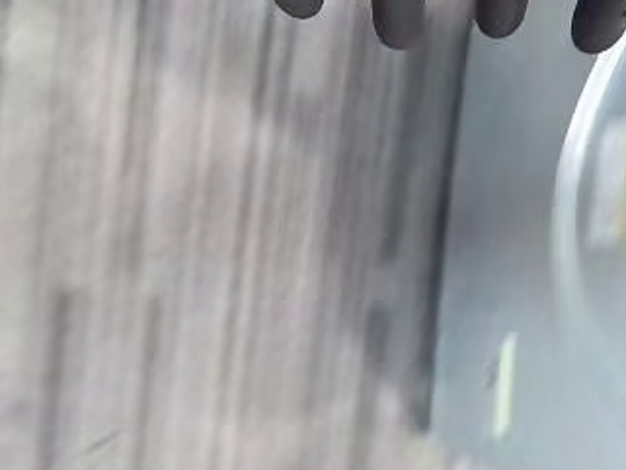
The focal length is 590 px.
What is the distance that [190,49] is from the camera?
570mm

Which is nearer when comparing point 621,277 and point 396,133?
point 621,277

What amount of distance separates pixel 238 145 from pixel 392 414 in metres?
0.31

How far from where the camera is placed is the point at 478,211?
0.58 meters

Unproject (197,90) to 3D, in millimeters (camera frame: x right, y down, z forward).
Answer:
(-99, -127, 569)

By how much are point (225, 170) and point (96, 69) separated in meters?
0.13

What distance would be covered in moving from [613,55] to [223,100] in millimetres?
339

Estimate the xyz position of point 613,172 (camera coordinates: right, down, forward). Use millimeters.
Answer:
(224, -48, 414)

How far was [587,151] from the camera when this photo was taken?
1.426 ft

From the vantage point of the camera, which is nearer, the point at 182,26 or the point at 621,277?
the point at 621,277

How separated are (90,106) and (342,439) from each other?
38.0 cm

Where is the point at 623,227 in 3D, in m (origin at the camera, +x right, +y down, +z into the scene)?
(0.228, -0.007, 0.405)

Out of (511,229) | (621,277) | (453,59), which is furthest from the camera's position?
(453,59)

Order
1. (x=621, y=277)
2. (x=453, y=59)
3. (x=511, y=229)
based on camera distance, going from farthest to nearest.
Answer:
(x=453, y=59)
(x=511, y=229)
(x=621, y=277)

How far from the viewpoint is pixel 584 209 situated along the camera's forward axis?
435mm

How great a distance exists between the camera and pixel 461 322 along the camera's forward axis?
596 millimetres

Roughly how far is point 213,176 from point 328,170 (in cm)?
11.2

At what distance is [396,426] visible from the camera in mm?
612

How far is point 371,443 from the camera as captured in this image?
602 millimetres

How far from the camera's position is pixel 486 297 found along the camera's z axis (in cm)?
55.6

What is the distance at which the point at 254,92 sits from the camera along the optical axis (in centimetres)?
58.7

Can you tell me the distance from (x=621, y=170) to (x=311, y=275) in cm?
30.5

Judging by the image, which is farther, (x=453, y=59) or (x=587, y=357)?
(x=453, y=59)
